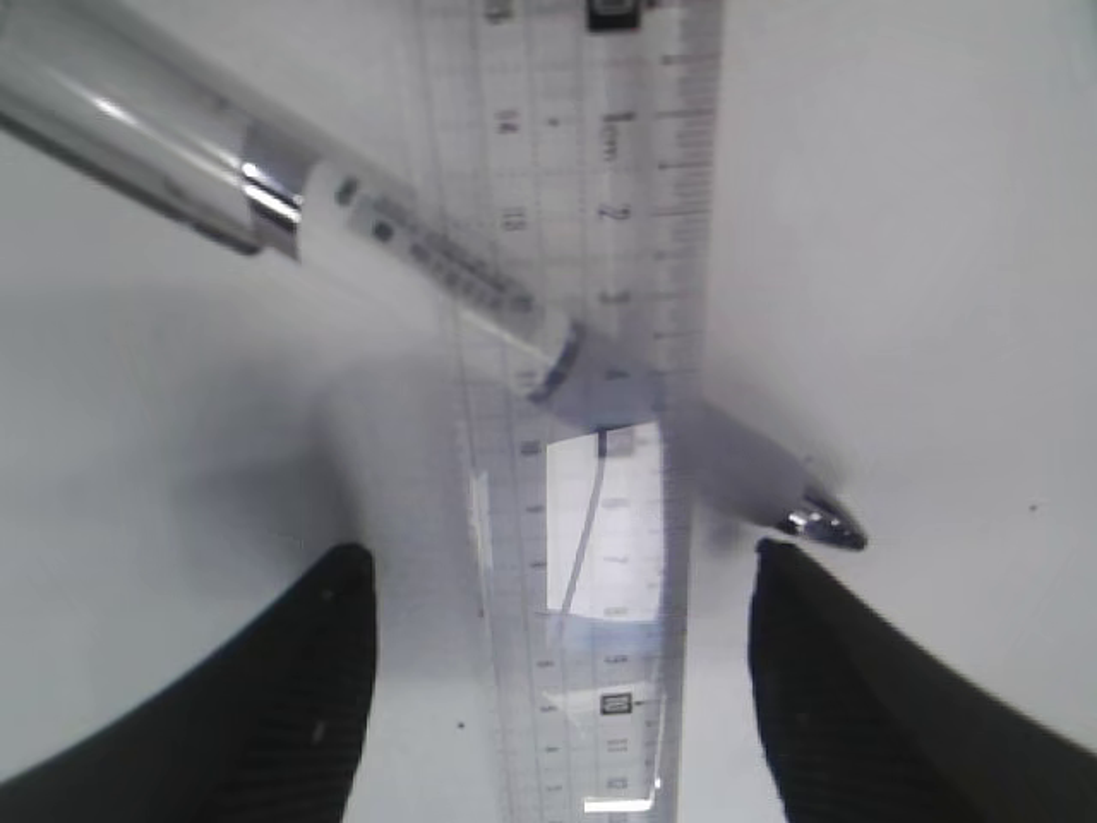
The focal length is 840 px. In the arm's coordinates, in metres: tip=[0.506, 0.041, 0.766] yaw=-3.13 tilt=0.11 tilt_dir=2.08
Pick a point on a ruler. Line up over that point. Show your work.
Ruler: at (561, 115)
Spot straight below the gripper: (562, 579)
Gap right in the picture ≈ -0.001 m
Gap up in the picture ≈ 0.067 m
Picture right, in the arm's axes = (cos(yaw), sin(yaw)) = (cos(-3.13), sin(-3.13)) = (-1.000, -0.012)
Picture up, in the arm's axes = (-sin(yaw), cos(yaw)) = (0.012, -1.000)
Move = gap right × picture right + gap up × picture up = -0.001 × (-1.000, -0.012) + 0.067 × (0.012, -1.000) = (0.002, -0.067) m
New position = tip + move = (0.506, 0.041) + (0.002, -0.067) = (0.508, -0.026) m
Length of the move = √(0.002² + (-0.067)²) = 0.067 m
Lined up already (within 0.02 m)? 0.067 ≥ 0.02, so no
